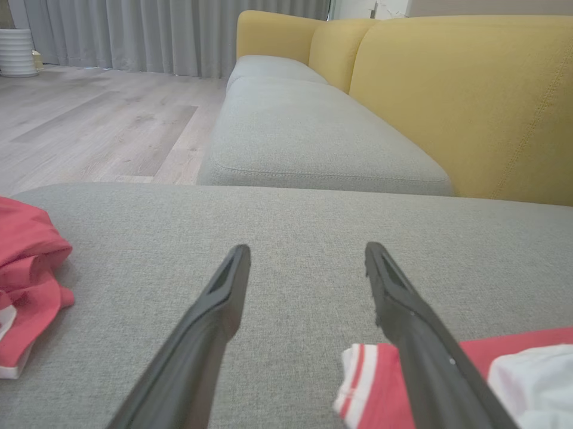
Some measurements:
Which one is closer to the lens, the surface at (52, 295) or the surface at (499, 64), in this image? The surface at (52, 295)
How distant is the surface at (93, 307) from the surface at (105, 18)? 396.1 cm
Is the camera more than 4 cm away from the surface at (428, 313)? Yes
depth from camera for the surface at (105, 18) 310.3 cm
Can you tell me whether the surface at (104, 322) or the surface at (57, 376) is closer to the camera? The surface at (57, 376)
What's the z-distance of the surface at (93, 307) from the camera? 21.5 cm
